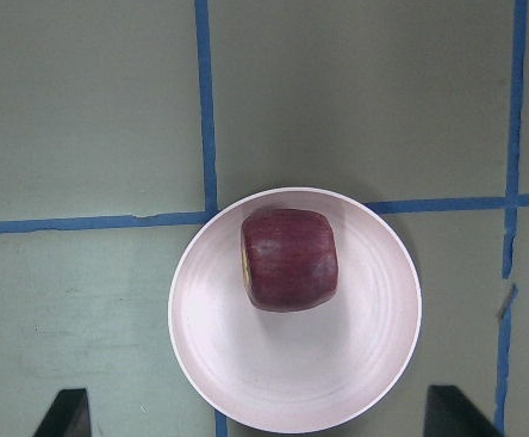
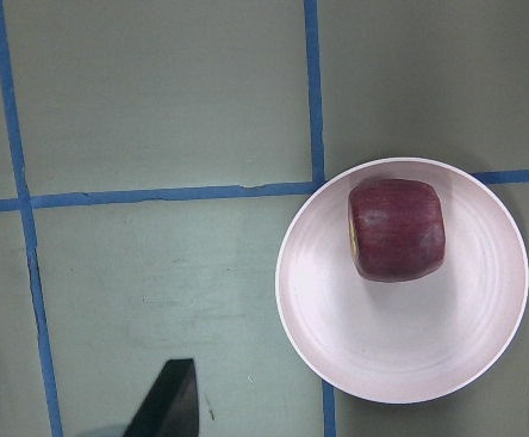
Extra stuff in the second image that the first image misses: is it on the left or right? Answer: Left.
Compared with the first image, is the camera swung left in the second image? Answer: Yes.
